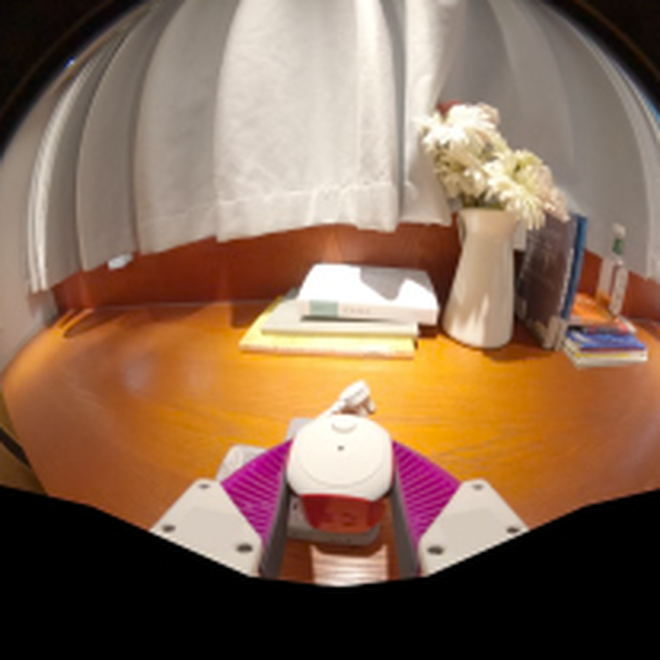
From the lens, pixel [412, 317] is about 421mm away.
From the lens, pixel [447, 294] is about 543mm away.
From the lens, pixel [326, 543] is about 177mm away.
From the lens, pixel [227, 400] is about 347mm away.
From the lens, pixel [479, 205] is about 327mm away.
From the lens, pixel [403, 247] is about 525mm away.
